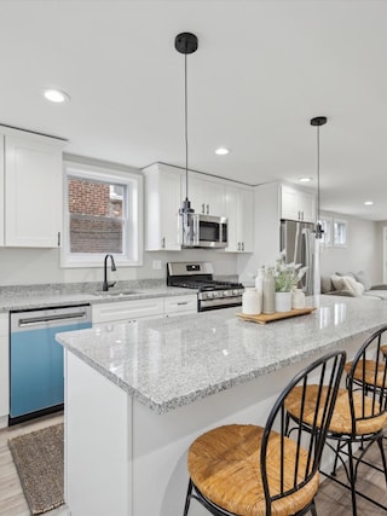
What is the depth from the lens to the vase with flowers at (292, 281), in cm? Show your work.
Opposite edges: (282, 251), (282, 312)
True span across the view ~ 38.6 cm
Span in pixels = 312 - 251 = 61 px
Focal length ~ 320 px
Distance = focal length * true span / span in pixels = 320 * 38.6 / 61 = 202.5 cm
